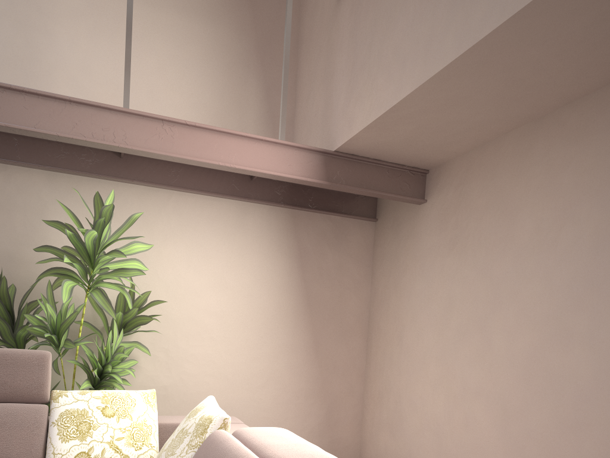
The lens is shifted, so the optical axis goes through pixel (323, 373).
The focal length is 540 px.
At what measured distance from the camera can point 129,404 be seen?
2700 mm

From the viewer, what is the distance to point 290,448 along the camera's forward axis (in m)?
1.88

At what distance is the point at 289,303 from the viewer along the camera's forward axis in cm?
404

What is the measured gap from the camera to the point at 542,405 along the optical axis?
2.57 metres

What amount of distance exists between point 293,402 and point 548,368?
6.70ft

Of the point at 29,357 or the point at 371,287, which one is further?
the point at 371,287

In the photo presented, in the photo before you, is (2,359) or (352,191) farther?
(352,191)

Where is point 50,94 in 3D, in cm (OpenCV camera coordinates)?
(-136, -140, 271)

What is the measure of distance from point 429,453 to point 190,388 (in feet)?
5.58

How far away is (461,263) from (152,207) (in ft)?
6.75

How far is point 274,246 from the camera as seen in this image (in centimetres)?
395

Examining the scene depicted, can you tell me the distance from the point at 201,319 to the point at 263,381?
2.09 ft

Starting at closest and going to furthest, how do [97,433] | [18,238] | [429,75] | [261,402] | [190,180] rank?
[429,75], [97,433], [18,238], [190,180], [261,402]

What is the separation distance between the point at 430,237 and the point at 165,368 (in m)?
1.99

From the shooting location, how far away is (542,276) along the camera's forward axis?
8.53ft

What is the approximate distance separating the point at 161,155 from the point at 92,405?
4.58 ft

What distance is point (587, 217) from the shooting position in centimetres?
237

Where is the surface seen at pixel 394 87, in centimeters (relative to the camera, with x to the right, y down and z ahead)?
(35, -138, 261)

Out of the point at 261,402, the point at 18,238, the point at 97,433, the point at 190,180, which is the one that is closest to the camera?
the point at 97,433

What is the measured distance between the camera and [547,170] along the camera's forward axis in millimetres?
2595

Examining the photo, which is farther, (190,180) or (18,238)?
(190,180)

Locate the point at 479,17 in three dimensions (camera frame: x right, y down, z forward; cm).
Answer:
(59, -133, 202)

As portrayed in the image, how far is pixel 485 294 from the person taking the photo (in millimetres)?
2988
